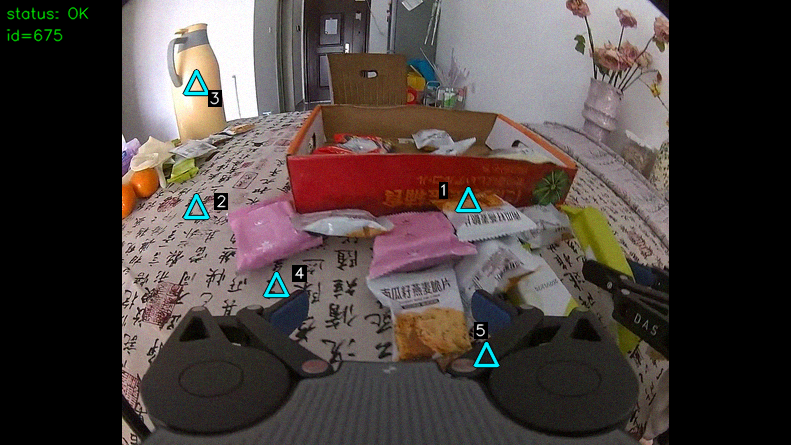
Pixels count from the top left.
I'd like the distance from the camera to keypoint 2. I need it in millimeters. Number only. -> 260
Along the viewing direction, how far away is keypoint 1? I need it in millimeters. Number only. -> 229
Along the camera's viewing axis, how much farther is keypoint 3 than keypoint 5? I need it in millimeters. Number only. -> 332
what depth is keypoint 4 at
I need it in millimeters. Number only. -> 185
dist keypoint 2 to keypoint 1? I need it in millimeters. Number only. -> 325
